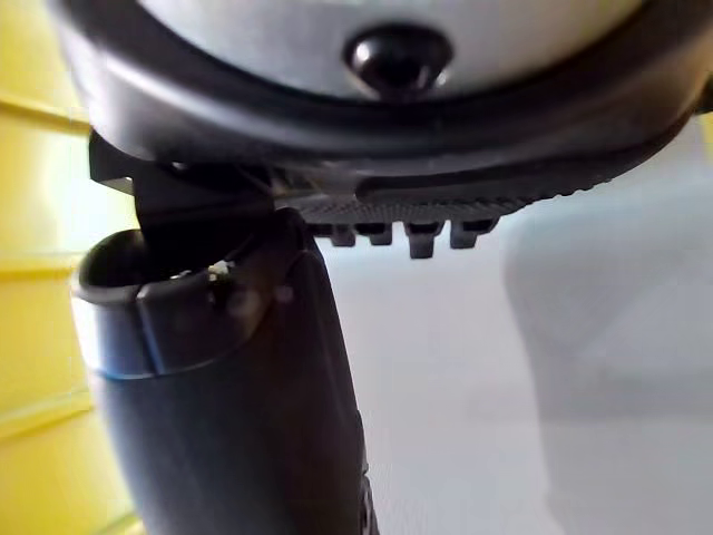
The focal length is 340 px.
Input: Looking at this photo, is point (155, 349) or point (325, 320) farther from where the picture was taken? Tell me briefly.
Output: Point (325, 320) sits farther back.
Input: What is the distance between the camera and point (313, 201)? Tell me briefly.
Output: Point (313, 201) sits about 2.9 in away.
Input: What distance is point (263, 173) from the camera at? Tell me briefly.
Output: About 2.4 in.
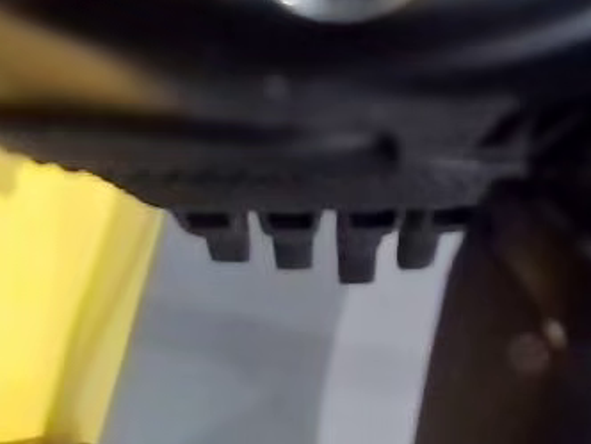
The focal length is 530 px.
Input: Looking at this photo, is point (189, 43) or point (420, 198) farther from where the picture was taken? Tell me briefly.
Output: Point (420, 198) sits farther back.
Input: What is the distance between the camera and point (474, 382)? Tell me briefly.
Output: Point (474, 382) sits about 2.3 in away.
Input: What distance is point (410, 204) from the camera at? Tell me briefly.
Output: About 2.9 in.
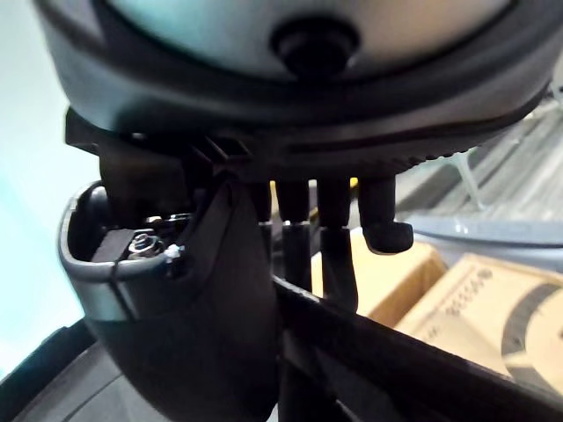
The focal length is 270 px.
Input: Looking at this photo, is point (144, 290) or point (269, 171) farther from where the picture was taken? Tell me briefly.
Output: Point (269, 171) sits farther back.
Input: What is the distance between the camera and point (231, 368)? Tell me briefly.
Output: Point (231, 368) sits about 2.6 in away.
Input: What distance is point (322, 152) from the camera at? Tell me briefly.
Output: About 2.5 in.
